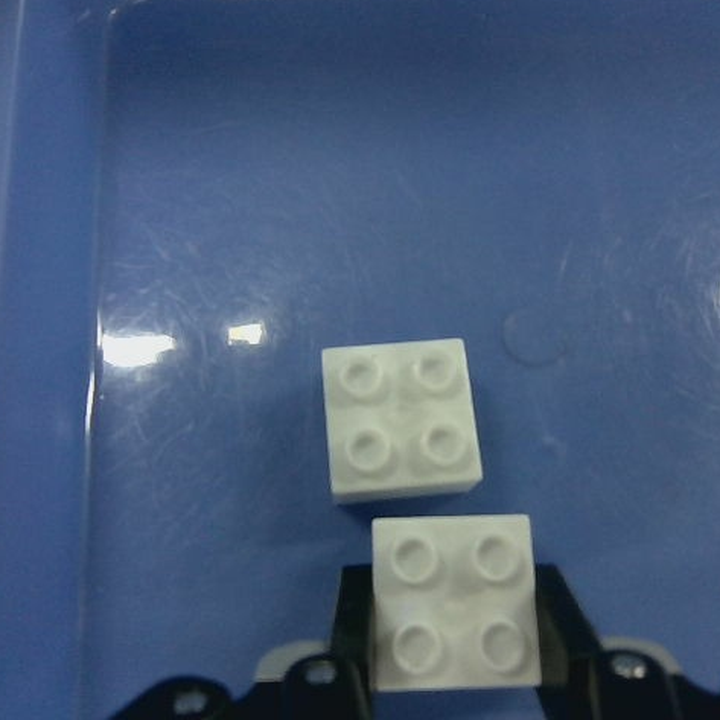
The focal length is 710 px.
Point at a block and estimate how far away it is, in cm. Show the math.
Pixel: (451, 576)
Opposite edges: (453, 518), (457, 687)
Span in the image = sqrt((457 - 453)^2 + (687 - 518)^2) = 169 px
Actual span: about 3.2 cm
Depth = focal length * actual span / span in the image = 710 * 3.2 / 169 = 13.4 cm
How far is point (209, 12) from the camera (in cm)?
21.0
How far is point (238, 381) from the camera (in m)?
0.174
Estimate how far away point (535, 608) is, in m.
0.140
